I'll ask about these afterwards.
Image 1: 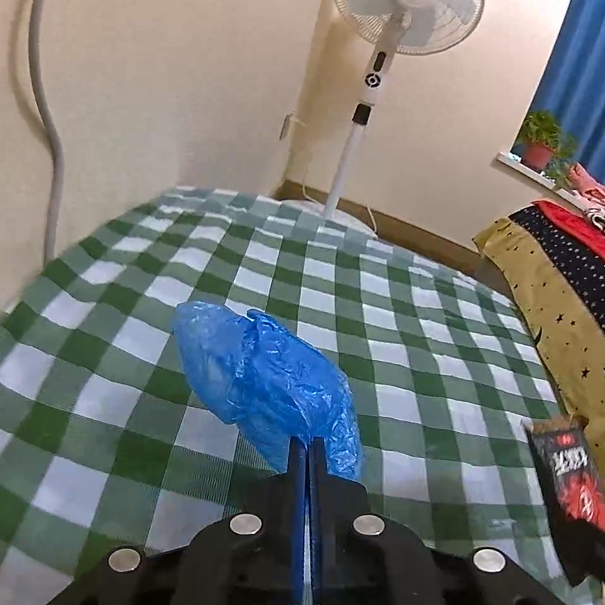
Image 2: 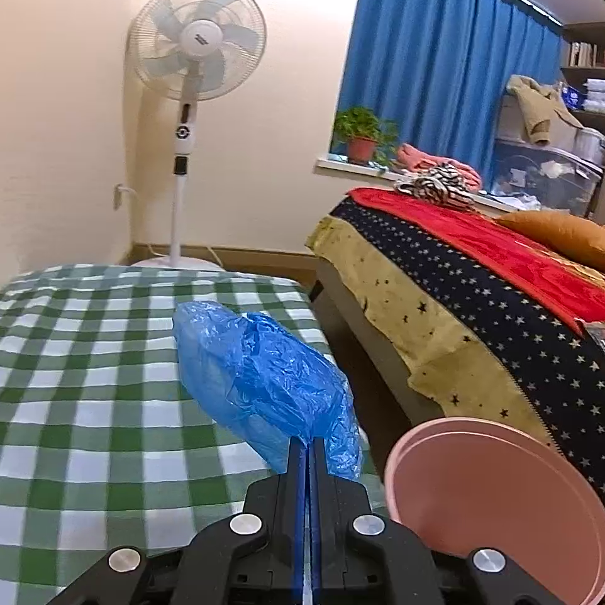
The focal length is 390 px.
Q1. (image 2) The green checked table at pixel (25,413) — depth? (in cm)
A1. About 26.9 cm.

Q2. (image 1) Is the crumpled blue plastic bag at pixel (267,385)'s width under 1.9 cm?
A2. No.

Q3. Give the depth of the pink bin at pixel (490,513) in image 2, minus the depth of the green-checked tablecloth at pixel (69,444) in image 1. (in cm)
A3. 23.9 cm.

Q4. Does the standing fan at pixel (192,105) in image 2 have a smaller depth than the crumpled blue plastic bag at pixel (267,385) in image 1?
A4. No.

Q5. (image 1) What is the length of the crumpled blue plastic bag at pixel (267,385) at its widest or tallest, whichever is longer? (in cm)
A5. About 9.1 cm.

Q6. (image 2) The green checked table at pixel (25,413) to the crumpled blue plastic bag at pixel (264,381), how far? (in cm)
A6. About 27.5 cm.

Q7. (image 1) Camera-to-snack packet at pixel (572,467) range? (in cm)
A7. About 14.9 cm.

